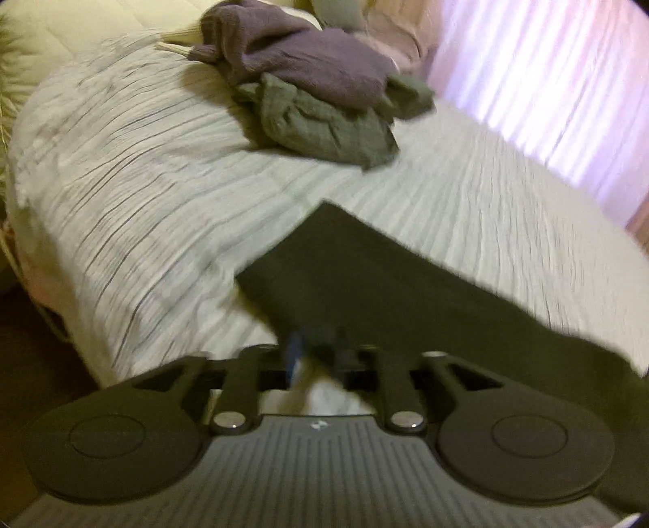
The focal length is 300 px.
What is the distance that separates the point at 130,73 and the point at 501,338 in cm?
52.0

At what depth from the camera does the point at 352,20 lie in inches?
44.00

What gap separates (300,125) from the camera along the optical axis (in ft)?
1.062

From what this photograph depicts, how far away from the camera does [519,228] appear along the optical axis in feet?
1.519

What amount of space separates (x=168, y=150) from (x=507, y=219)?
0.539 metres

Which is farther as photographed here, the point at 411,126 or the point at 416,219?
the point at 411,126

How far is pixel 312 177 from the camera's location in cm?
33.4

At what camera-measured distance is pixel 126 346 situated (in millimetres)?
170

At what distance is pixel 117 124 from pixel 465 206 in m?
0.444

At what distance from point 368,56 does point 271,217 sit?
29.6cm

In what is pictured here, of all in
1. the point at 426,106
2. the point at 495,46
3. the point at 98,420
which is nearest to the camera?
the point at 98,420

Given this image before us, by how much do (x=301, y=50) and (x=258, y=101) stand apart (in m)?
0.097

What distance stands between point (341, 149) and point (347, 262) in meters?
0.203

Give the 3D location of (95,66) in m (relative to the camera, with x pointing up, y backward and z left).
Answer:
(0.318, -0.314, 0.371)

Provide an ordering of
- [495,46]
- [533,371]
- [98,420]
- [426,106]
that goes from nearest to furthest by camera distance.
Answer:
[98,420] < [533,371] < [426,106] < [495,46]

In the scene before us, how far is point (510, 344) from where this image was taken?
0.205 meters

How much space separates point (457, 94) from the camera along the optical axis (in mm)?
1570

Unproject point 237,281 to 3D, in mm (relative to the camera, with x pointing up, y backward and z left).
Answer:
(-14, -185, 52)

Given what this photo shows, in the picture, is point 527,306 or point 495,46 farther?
point 495,46

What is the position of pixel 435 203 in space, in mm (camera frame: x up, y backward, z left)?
(72, -365, -149)

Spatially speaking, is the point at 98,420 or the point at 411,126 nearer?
the point at 98,420

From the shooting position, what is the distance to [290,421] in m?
0.060

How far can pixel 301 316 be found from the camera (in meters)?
0.181
